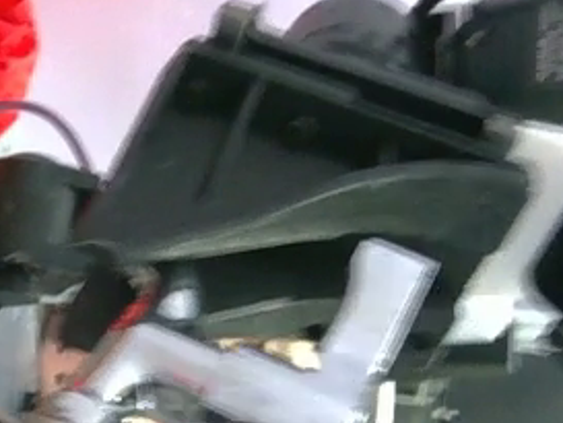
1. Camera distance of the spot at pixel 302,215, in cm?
22.4
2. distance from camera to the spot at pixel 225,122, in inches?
9.6
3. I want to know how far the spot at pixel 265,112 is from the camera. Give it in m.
0.248
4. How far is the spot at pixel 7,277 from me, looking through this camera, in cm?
50.7
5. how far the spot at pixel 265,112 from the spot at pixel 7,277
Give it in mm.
308
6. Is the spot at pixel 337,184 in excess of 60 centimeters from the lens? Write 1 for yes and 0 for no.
0
